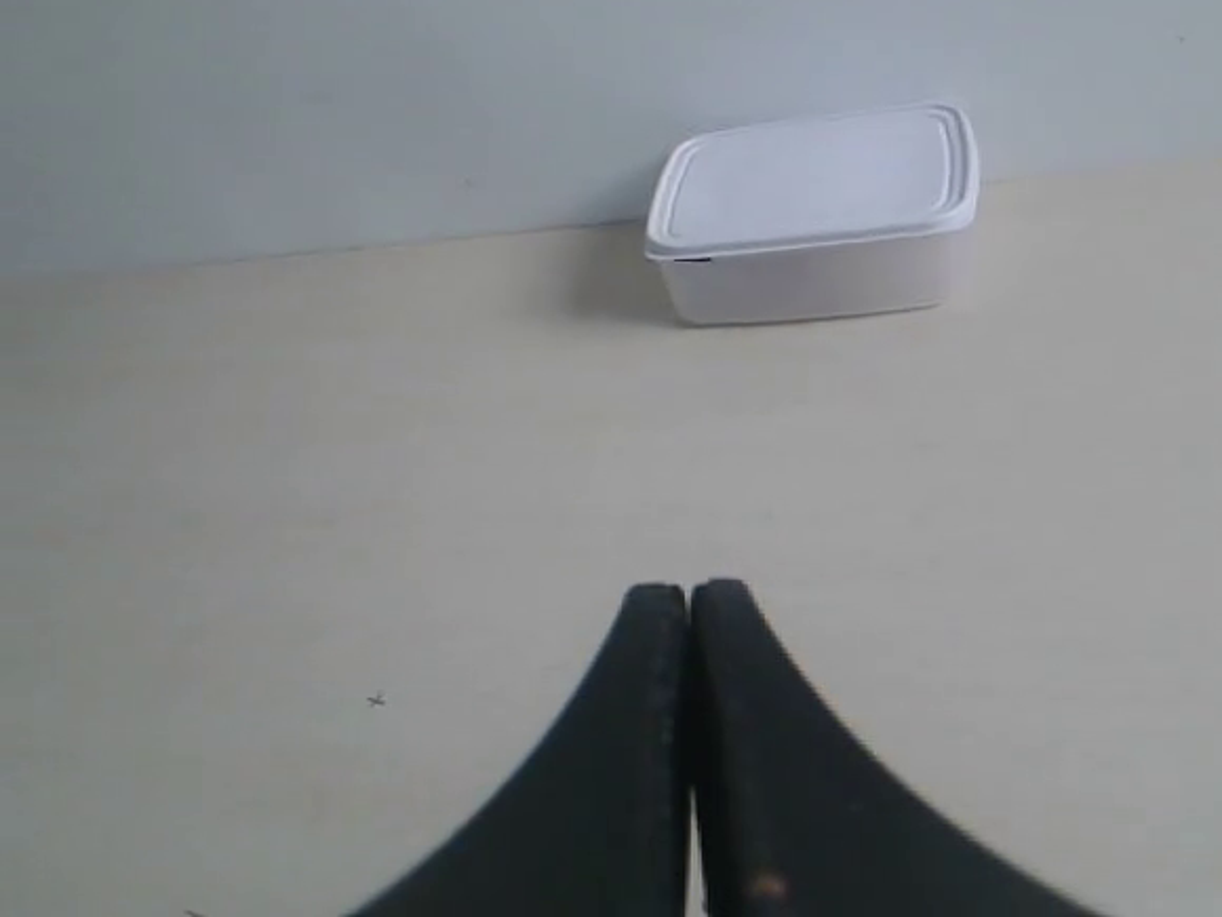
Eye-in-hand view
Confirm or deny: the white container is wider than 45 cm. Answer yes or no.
No
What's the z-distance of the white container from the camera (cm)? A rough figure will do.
58
